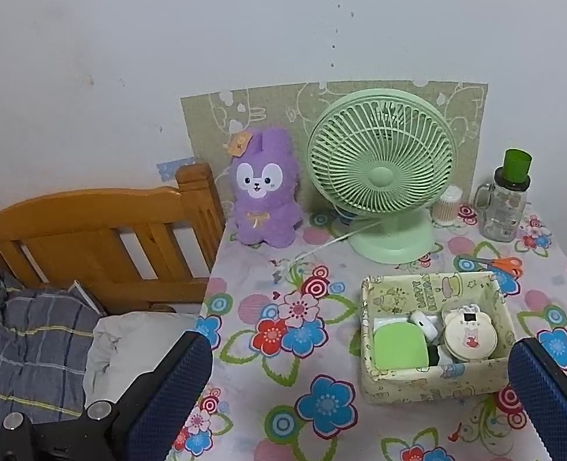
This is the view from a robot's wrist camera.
distance from the surface at 463,75 to the surface at 464,7: 14 cm
the surface at 68,330 depth from viewpoint: 83 cm
the surface at 463,75 range from camera: 57 cm
the surface at 118,132 camera distance: 70 cm
depth of the surface at 456,34: 52 cm
depth reading for the surface at 64,311: 87 cm
the surface at 464,7 observed depth: 49 cm
the surface at 505,249 range from camera: 61 cm
